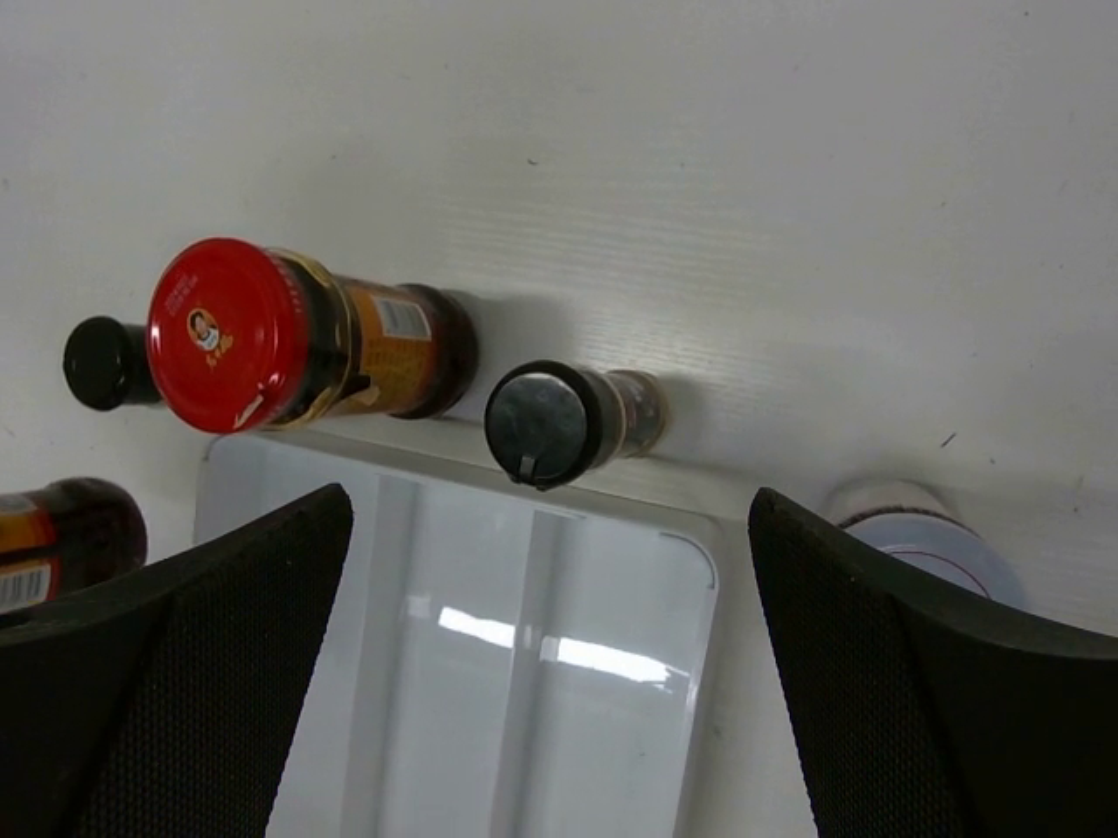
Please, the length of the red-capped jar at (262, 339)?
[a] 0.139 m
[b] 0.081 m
a
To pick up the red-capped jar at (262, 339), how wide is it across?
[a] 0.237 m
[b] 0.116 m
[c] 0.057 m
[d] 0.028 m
c
